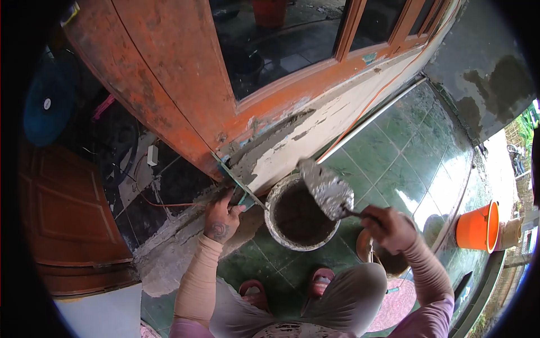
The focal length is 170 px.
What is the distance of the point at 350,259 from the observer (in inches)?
26.08

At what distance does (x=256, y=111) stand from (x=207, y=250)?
0.934 feet

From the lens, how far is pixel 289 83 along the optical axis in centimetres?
25.8

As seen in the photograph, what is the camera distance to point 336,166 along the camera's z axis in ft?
2.655

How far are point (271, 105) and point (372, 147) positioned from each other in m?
0.762

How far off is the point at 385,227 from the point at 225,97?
34.0cm

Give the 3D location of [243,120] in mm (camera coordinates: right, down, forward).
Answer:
(-61, -72, 261)

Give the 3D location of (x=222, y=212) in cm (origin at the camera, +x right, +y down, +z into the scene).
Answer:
(-12.2, 9.2, 32.7)

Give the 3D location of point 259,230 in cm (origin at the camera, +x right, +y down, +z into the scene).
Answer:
(-9.8, 27.3, 70.8)

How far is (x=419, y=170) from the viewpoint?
80.6 centimetres

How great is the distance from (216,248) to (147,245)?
2.336 ft

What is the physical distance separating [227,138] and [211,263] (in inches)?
10.12

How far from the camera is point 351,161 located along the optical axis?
0.820m

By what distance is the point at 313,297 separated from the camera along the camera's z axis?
56.5 centimetres

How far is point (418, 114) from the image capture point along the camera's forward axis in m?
0.959

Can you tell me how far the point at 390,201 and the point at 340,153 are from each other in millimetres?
373

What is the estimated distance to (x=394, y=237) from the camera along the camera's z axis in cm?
25.5

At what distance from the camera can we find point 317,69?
27.2cm
